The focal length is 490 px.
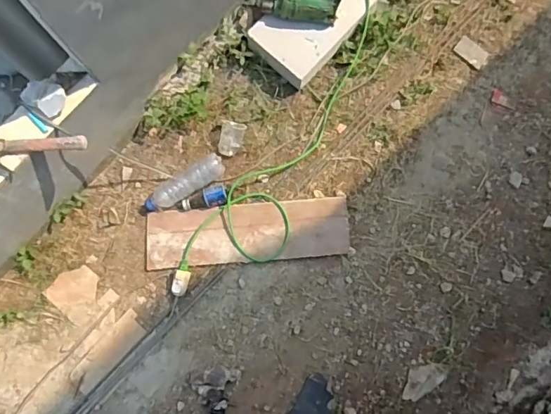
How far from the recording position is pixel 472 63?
1376 millimetres

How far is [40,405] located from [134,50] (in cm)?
91.7

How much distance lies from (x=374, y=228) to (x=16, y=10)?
3.143ft

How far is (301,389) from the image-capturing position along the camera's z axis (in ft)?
4.094

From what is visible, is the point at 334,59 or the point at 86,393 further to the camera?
the point at 334,59

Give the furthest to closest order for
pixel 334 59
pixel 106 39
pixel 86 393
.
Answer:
pixel 334 59
pixel 86 393
pixel 106 39

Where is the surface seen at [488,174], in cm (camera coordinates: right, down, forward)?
(58.7, -9.0, 134.7)

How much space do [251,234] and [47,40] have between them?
649mm

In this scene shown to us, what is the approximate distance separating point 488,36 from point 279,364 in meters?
1.079

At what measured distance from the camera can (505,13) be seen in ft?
4.631

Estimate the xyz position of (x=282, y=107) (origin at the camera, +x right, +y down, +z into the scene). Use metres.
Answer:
(0.021, -0.280, 1.383)

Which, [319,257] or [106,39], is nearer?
[106,39]

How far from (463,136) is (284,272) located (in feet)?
2.055

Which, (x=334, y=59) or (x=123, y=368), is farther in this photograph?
(x=334, y=59)

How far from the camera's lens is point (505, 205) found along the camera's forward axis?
1335 millimetres

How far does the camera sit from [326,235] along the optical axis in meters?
1.300

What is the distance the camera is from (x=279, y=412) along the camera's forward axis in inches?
48.91

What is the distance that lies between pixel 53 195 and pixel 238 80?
57.7cm

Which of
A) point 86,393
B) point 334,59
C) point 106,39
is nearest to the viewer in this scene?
point 106,39

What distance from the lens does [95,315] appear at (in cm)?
129.3

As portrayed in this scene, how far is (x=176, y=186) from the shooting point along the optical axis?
4.307ft

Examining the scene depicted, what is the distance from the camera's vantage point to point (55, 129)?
107.2 cm

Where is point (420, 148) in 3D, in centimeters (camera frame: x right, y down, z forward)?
(40.3, -16.3, 135.8)
